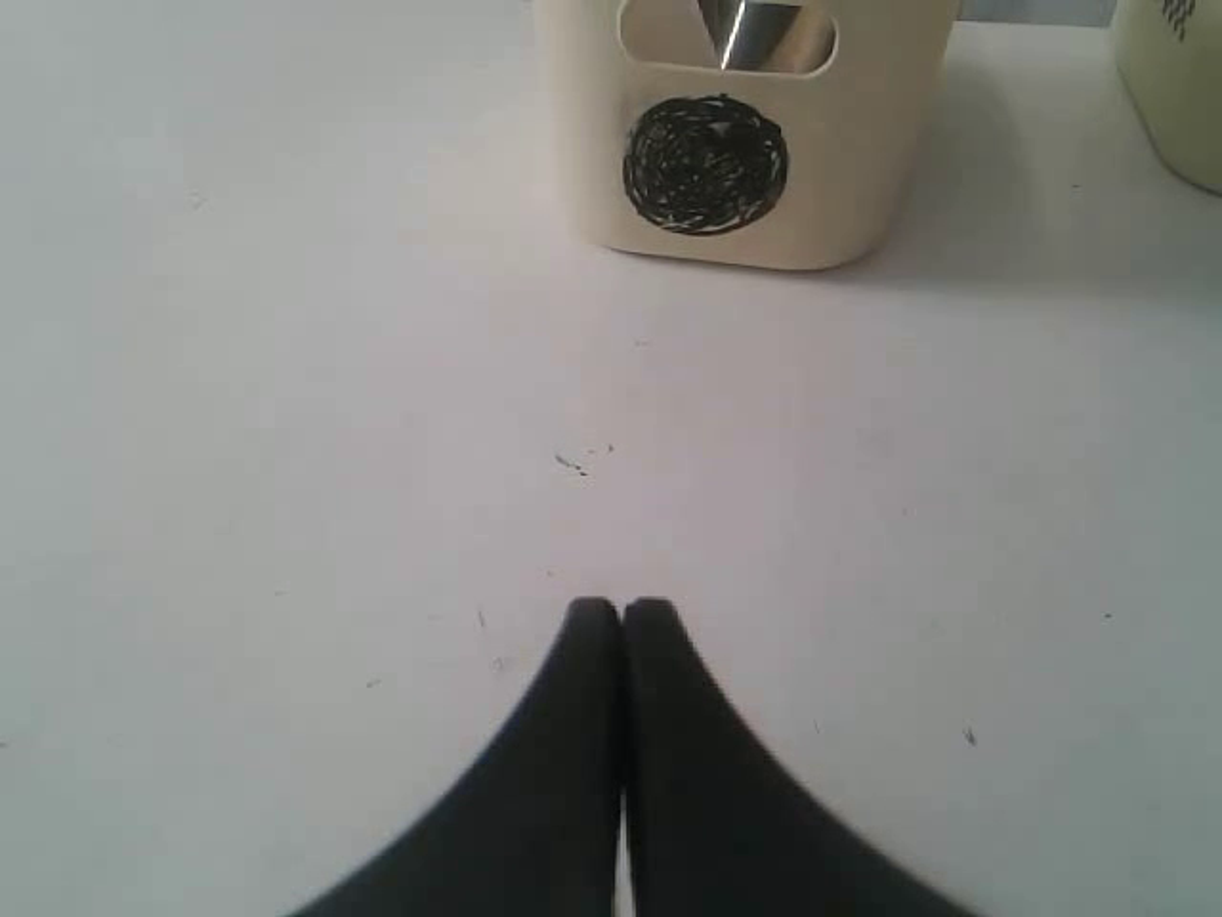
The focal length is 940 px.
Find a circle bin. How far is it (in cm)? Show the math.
Location: (690, 157)
Opposite edges: (556, 134), (919, 134)
Apparent size = 919 - 556 = 363 px
Real size ≈ 14.9 cm
Distance from the camera = focal length · real size / apparent size = 940 · 14.9 / 363 = 38.6 cm
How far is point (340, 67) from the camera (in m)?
0.589
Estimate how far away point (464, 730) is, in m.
0.255
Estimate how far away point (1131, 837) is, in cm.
23.7
